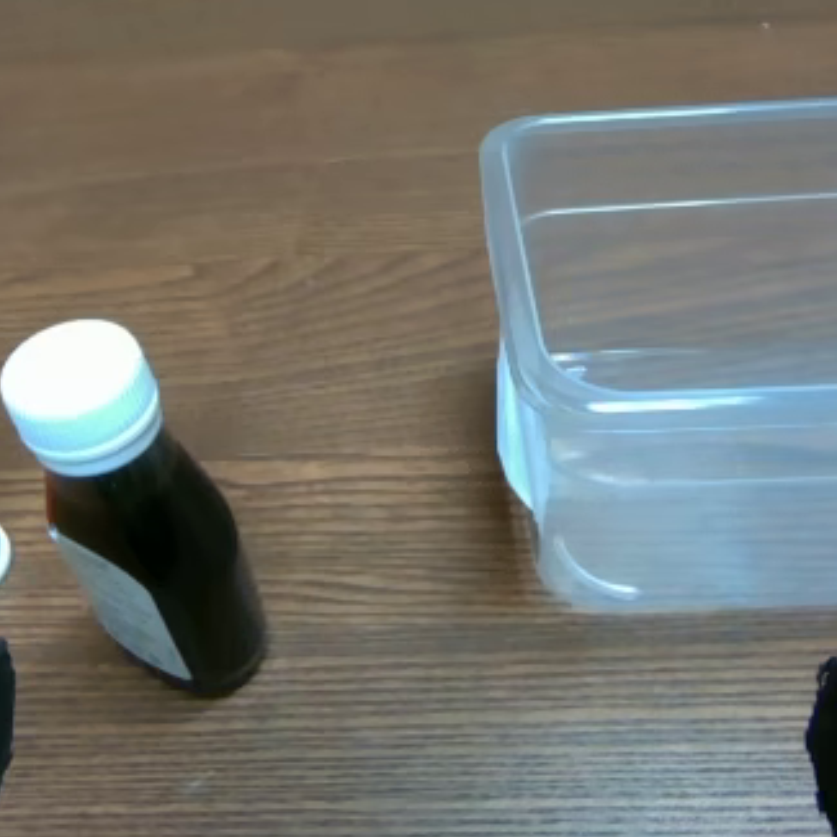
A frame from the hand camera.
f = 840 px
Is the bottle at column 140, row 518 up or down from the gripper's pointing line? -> Down
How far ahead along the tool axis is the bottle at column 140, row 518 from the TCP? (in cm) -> 8.6 centimeters
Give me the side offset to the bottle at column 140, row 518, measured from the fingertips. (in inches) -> Left: 2.4 inches
